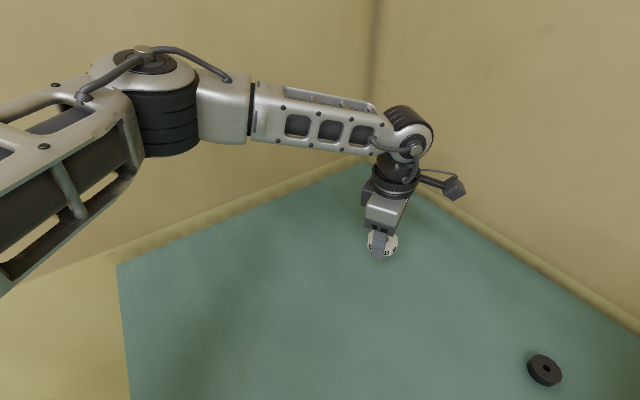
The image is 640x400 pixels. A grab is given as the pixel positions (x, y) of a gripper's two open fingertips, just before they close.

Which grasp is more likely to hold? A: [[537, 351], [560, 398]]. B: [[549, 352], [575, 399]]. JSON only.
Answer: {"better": "A", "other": "slips"}

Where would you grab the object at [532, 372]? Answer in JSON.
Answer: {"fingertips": [[521, 352], [562, 394]]}

